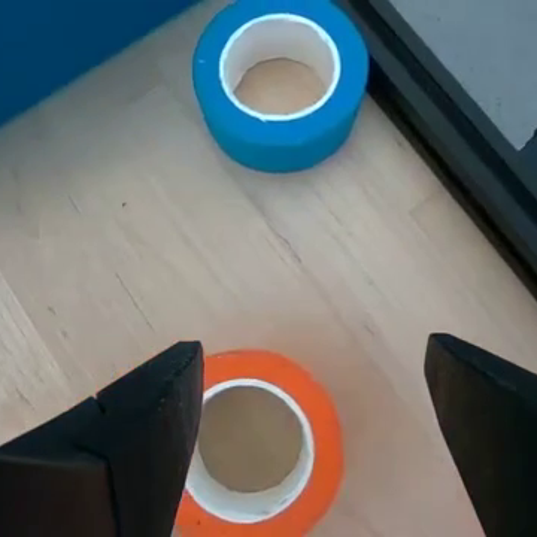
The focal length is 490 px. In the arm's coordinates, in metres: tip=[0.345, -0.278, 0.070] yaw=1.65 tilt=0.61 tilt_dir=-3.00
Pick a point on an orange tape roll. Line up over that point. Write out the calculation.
Orange tape roll: at (276, 512)
Spot straight below the gripper: (305, 363)
Error right in the image ≈ -0.009 m
Error up in the image ≈ -0.043 m
Image right, in the arm's axes = (cos(yaw), sin(yaw)) = (cos(1.65), sin(1.65)) = (-0.079, 0.997)
Image up, in the arm's axes = (-sin(yaw), cos(yaw)) = (-0.997, -0.079)
Move = error right × image right + error up × image up = -0.009 × (-0.079, 0.997) + (-0.043) × (-0.997, -0.079) = (0.044, -0.006) m
Goal = tip + move = (0.345, -0.278) + (0.044, -0.006) = (0.389, -0.284) m
Length of the move = √(0.044² + (-0.006)²) = 0.044 m
Lined up before the move (within 0.02 m)? 0.044 ≥ 0.02, so no
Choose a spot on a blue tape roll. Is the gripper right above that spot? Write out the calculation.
Blue tape roll: at (260, 30)
Spot straight below the gripper: (305, 363)
Error right in the image ≈ -0.016 m
Error up in the image ≈ 0.118 m
Image right, in the arm's axes = (cos(yaw), sin(yaw)) = (cos(1.65), sin(1.65)) = (-0.079, 0.997)
Image up, in the arm's axes = (-sin(yaw), cos(yaw)) = (-0.997, -0.079)
Move = error right × image right + error up × image up = -0.016 × (-0.079, 0.997) + 0.118 × (-0.997, -0.079) = (-0.116, -0.025) m
Goal = tip + move = (0.345, -0.278) + (-0.116, -0.025) = (0.229, -0.303) m
Length of the move = √((-0.116)² + (-0.025)²) = 0.119 m
Lined up (within 0.02 m)? 0.119 ≥ 0.02, so no
